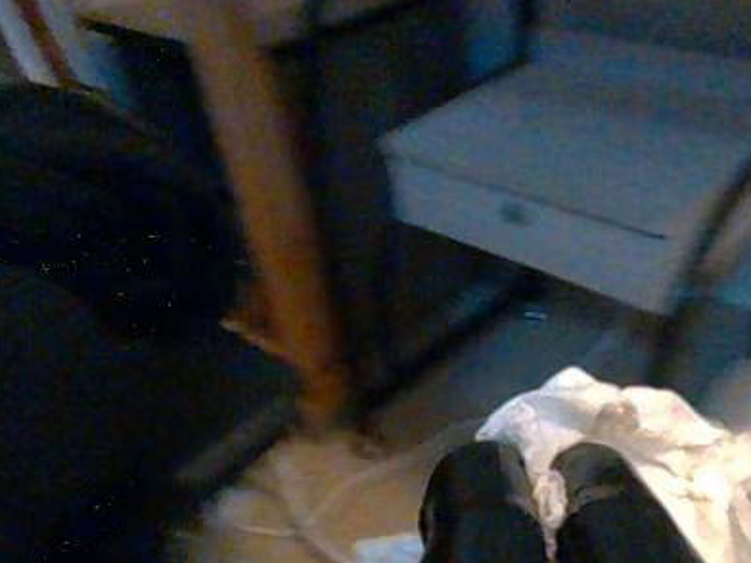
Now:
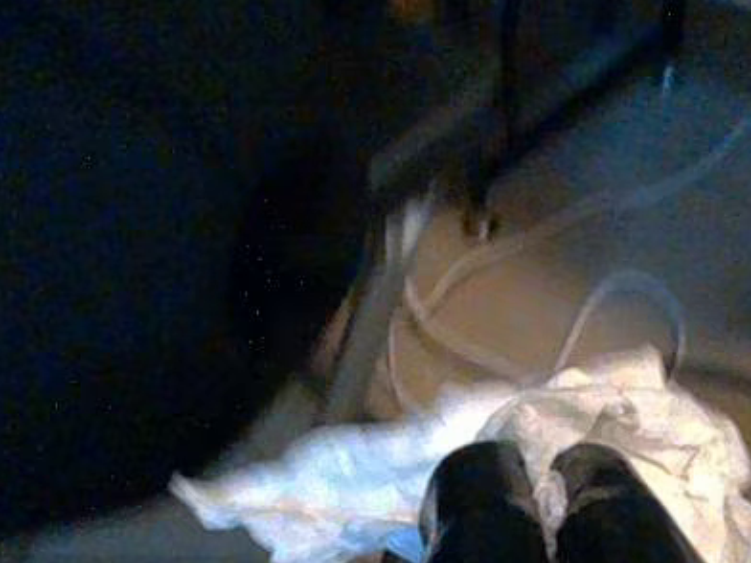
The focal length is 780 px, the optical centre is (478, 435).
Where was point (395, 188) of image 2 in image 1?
[208, 480]
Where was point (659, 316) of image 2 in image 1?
hidden
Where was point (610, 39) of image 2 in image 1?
[481, 285]
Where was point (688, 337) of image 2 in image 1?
hidden
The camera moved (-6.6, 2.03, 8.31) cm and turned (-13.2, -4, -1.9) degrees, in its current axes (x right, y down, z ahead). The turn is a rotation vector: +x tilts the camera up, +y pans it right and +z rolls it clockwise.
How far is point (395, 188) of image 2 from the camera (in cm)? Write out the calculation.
Match in image 1: (208, 480)
Lens distortion: small
With the camera's turn undone = (208, 480) rotated by (13.2, 4, 1.9) degrees = (266, 292)
Disparity in x = 266 - 395 = -129 px
Pixels from centre = 266 - 478 = -212 px
Depth = (focal length · move right - pixels from centre · move ahead) / disparity = (780 · (-6.6) - (-212) · 8.31) / (-129) = (-5148 - (-1761.72)) / (-129) = -3386.28 / (-129) = 26.3 cm
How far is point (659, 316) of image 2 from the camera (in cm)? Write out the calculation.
Match in image 1: hidden, so can't triangulate
Estimated depth ≈ 76.9 cm
